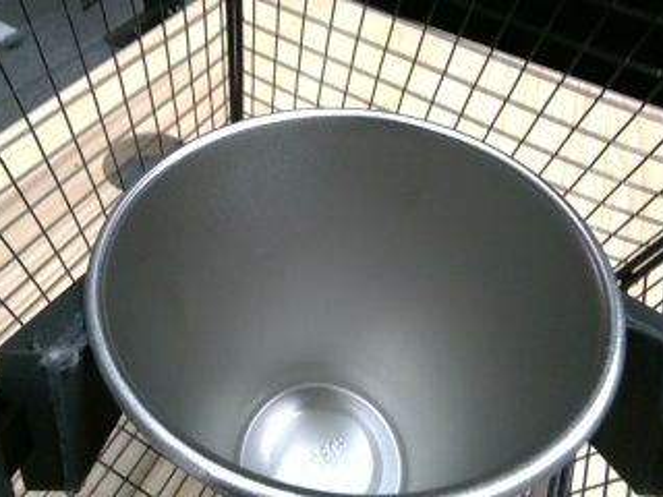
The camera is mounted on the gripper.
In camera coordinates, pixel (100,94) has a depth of 278 mm.
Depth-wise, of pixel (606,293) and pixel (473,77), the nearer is pixel (606,293).
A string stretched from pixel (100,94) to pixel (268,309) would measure 240 mm.
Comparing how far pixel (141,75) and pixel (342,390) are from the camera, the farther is pixel (141,75).
